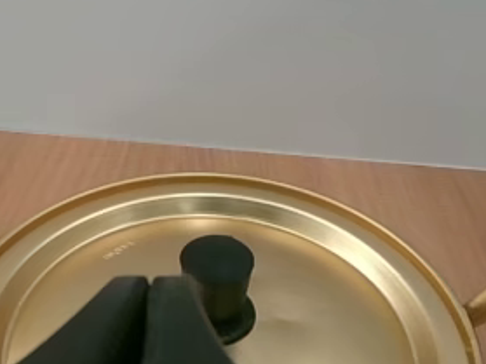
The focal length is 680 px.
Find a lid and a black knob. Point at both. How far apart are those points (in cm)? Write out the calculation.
Lid: at (359, 343), depth ~ 22.2 cm
Black knob: at (216, 263), depth ~ 21.2 cm
Gap in the image plane ~ 5.5 cm
Depth gap = 22.2 - 21.2 = 1.0 cm
Straight-line distance = sqrt(gap in the image plane**2 + depth gap**2) = sqrt(5.5**2 + 1.0**2) = 5.6 cm
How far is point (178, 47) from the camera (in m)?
0.413
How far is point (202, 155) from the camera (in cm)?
43.8
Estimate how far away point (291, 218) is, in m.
0.276
